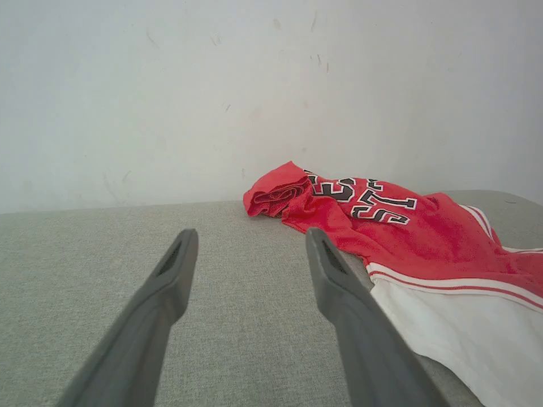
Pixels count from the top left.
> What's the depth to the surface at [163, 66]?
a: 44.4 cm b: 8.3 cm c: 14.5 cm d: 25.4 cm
a: 44.4 cm
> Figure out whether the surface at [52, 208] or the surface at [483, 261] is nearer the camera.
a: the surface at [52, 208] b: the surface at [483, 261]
b: the surface at [483, 261]
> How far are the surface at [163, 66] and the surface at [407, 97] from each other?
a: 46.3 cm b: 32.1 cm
a: 46.3 cm
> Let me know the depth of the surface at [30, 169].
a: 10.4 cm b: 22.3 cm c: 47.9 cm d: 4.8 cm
c: 47.9 cm
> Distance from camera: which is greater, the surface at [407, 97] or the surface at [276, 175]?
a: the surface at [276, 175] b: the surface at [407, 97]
b: the surface at [407, 97]
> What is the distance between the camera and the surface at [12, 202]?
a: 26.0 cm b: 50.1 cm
b: 50.1 cm
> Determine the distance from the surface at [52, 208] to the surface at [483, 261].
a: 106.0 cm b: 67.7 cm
b: 67.7 cm
